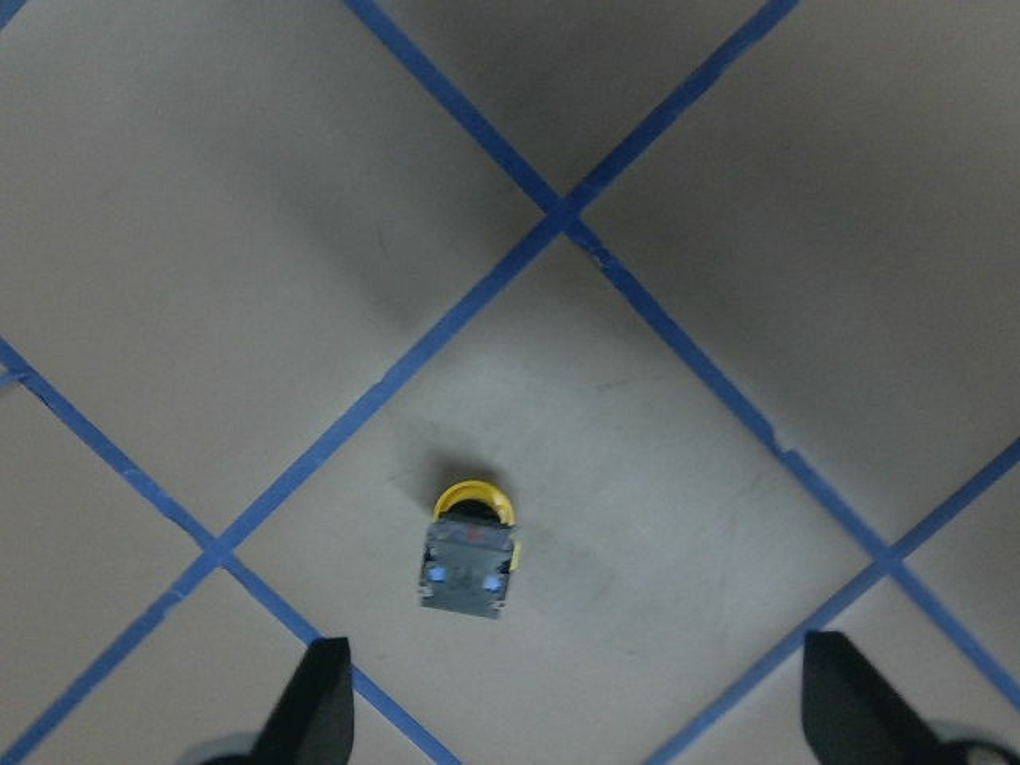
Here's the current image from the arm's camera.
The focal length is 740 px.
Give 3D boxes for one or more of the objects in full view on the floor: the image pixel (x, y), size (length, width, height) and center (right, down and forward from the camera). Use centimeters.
1. yellow and black object: [472, 549]; [3.7, 3.4, 7.7]; [-1.7, 7.1, 33.5] cm

